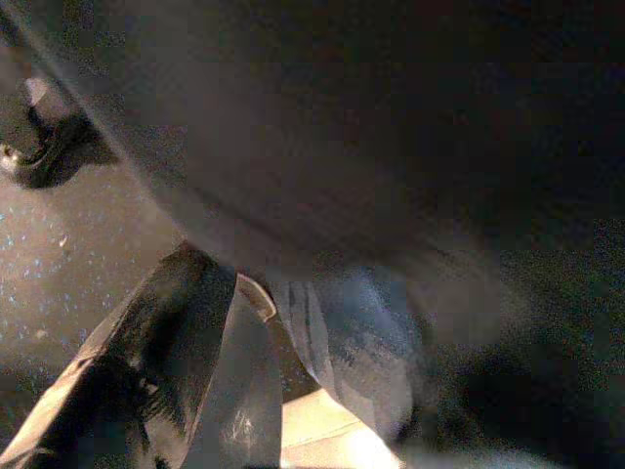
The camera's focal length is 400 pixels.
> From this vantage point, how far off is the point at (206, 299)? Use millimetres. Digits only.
74
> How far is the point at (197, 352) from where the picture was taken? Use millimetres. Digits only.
70
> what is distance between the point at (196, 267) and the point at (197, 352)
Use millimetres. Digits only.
15
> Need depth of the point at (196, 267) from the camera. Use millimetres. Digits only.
74
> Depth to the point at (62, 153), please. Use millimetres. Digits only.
546
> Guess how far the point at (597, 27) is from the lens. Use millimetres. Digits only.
65
